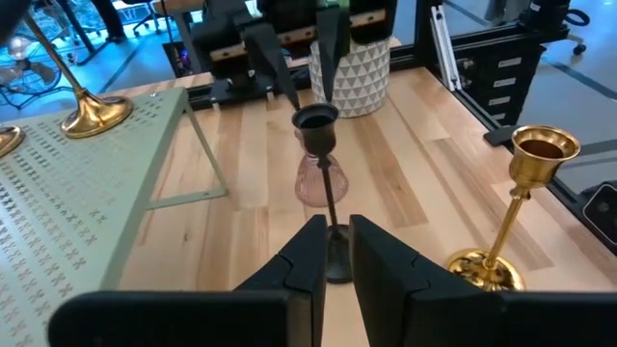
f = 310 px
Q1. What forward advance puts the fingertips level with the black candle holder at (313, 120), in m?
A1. about 0.13 m

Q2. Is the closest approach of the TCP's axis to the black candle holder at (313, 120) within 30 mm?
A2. yep

